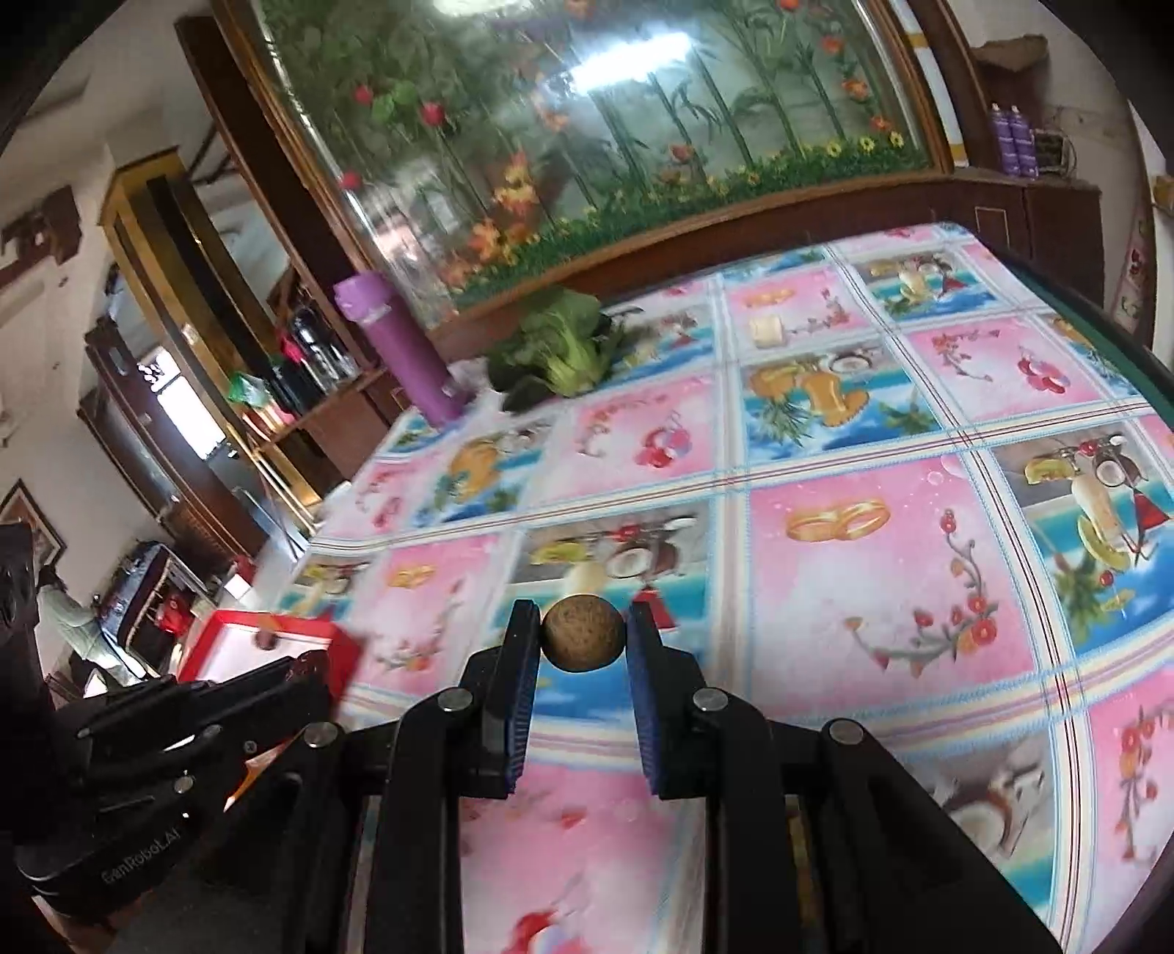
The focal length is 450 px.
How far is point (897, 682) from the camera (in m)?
0.128
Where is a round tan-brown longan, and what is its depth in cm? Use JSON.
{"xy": [583, 634], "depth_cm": 11.2}
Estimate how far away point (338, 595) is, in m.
0.357
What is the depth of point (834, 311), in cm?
33.7
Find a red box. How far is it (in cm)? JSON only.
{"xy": [236, 631], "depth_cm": 36.5}
